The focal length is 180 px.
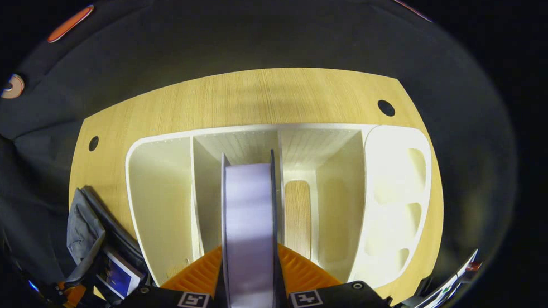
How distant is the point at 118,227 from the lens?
25.3 cm

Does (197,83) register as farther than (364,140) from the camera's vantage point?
Yes

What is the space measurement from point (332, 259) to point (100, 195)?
55.9cm

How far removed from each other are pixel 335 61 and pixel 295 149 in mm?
326

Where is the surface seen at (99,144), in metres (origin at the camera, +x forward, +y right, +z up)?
(0.342, -0.513, 0.059)

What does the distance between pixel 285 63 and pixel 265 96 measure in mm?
113

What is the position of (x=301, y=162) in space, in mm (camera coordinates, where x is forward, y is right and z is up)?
(265, 41, -14)

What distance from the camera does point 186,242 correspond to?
249 millimetres

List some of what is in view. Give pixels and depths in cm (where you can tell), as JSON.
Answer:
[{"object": "blue-covered book", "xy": [115, 275], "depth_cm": 18.6}, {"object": "schoolbag", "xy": [82, 229]}, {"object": "bookshelf", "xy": [160, 204], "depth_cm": 20.0}]

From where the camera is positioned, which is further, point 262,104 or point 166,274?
point 262,104

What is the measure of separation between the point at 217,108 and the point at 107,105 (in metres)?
0.385

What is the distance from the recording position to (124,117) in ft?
1.209

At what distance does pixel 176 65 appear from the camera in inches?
11.84

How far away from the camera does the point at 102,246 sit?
201 millimetres

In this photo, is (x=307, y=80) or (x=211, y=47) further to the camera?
(x=307, y=80)

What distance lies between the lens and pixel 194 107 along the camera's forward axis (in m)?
0.375

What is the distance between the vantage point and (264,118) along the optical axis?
0.364 metres

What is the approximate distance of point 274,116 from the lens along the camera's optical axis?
0.366 m
